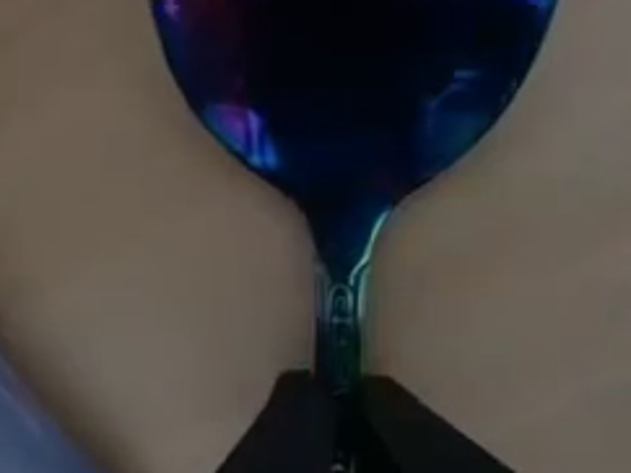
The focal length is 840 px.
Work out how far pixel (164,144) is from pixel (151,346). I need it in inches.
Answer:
roughly 1.1 inches
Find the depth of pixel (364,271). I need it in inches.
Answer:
Somewhere near 4.1 inches.
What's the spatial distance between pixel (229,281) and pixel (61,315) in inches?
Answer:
Approximately 0.9 inches.
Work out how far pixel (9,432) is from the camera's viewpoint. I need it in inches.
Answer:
It's 4.2 inches away.
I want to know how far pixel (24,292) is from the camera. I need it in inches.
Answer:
I'd say 4.2 inches.
